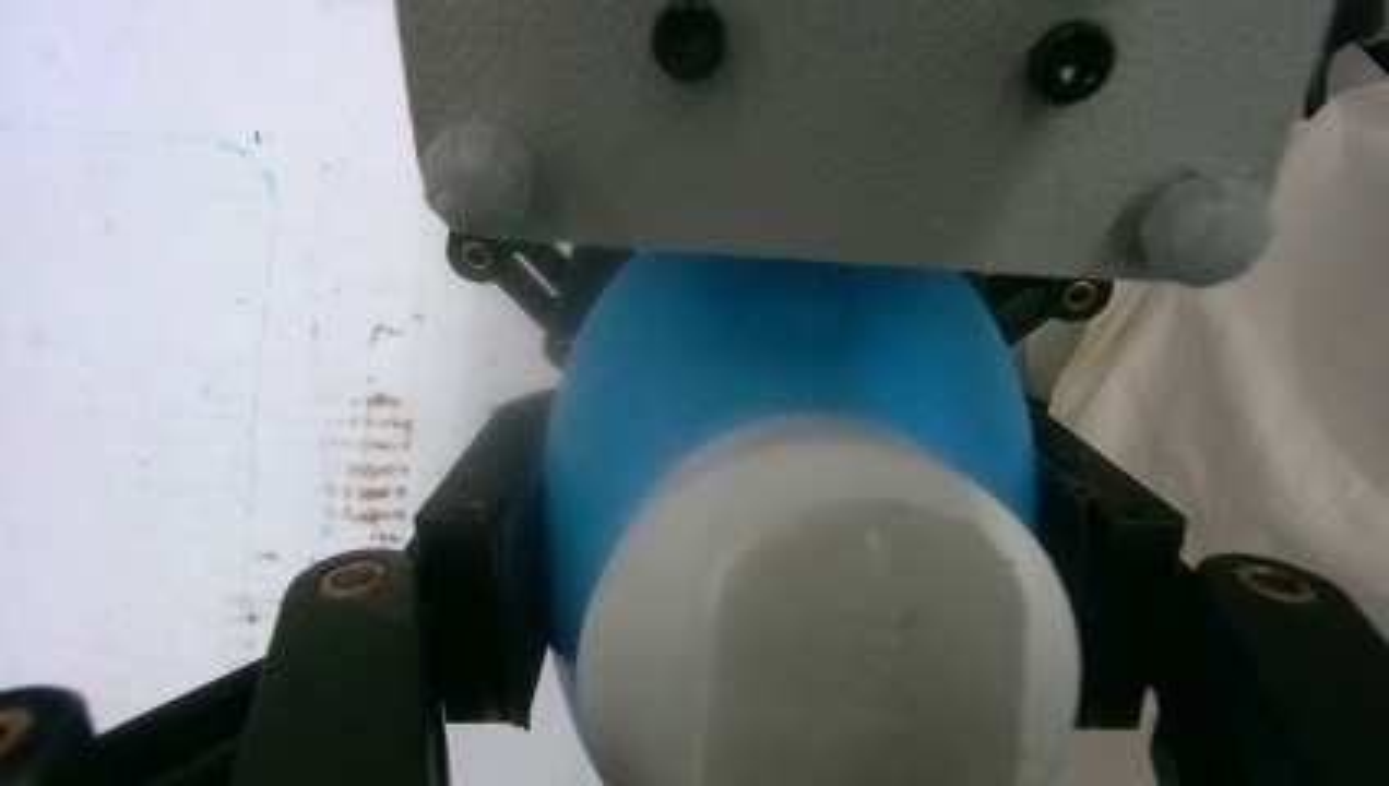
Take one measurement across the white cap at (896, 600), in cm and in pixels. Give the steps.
True span ≈ 4.1 cm
Opposite edges: (594, 600), (1066, 600)
Apparent span = 1066 − 594 = 472 px
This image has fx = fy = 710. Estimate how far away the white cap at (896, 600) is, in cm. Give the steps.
Distance from the camera = focal length × true span ÷ apparent span = 710 × 4.1 ÷ 472 = 6.2 cm
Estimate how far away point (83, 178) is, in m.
0.343
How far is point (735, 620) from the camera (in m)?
0.058
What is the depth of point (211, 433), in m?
0.343
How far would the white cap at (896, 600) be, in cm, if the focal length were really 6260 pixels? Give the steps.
Distance from the camera = focal length × true span ÷ apparent span = 6260 × 4.1 ÷ 472 = 54.4 cm
